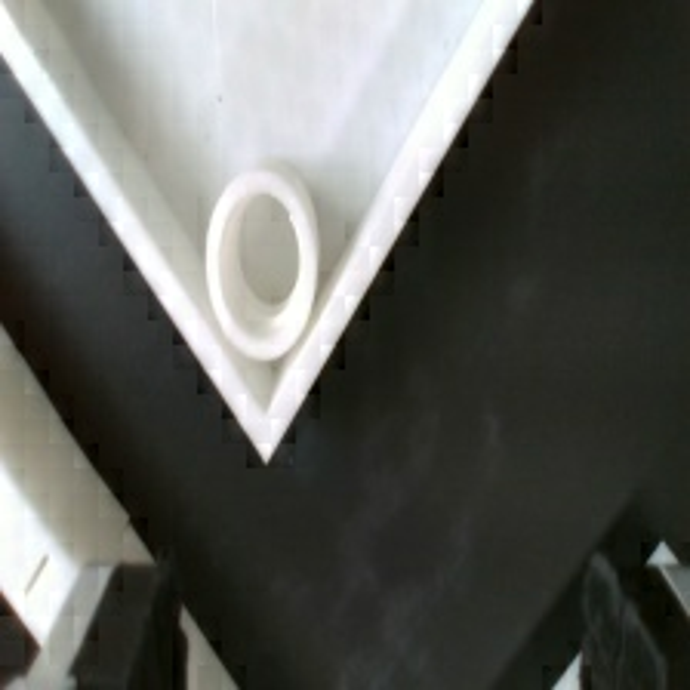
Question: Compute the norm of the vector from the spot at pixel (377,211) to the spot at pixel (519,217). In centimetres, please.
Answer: ~5.9cm

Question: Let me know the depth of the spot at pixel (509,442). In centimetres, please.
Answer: Roughly 18.6cm from the viewpoint.

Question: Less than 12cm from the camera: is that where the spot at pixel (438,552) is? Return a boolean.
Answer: false

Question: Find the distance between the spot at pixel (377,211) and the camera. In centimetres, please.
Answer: The spot at pixel (377,211) sits about 14.5cm away.

